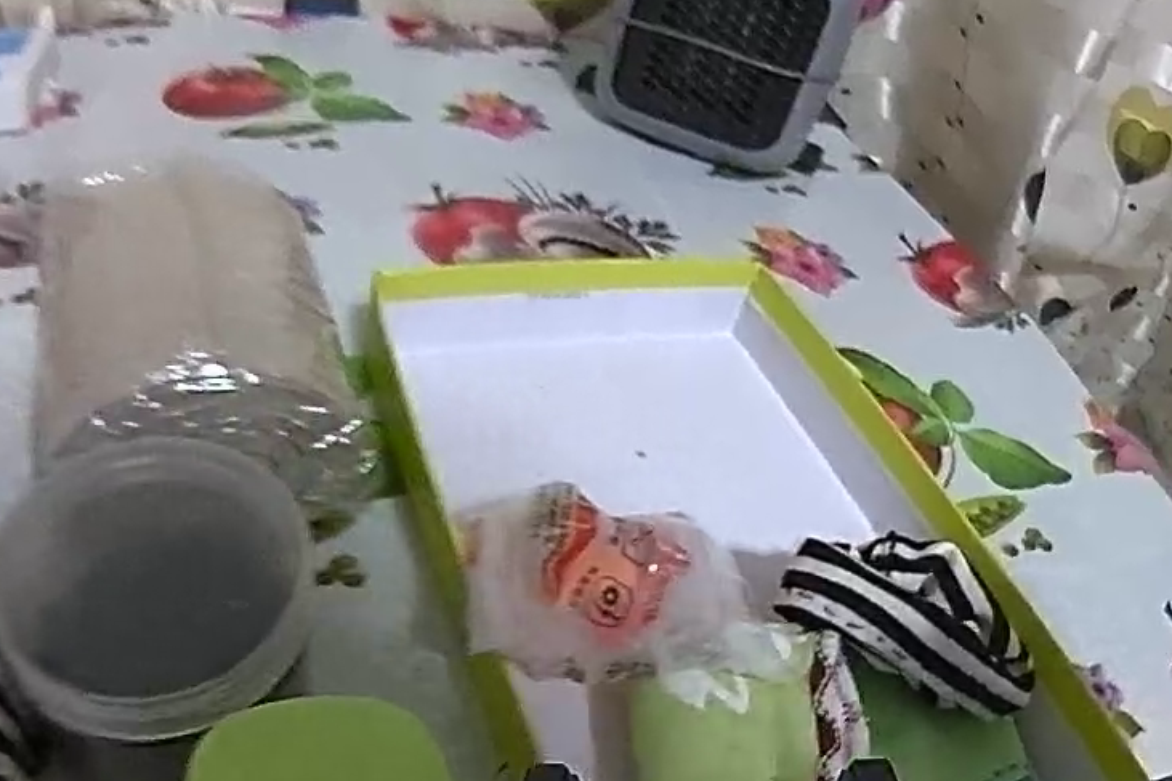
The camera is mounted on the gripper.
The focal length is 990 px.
<question>With a horizontal ruler's zero at the left edge of the photo, which has the larger reading, the striped sock seen at (906, 611) or the crinkly packet seen at (602, 579)?
1. the crinkly packet
2. the striped sock</question>
<answer>2</answer>
<question>Should a planner that only sees the left half of the picture be able to grasp the striped sock seen at (906, 611)?
1. yes
2. no</question>
<answer>2</answer>
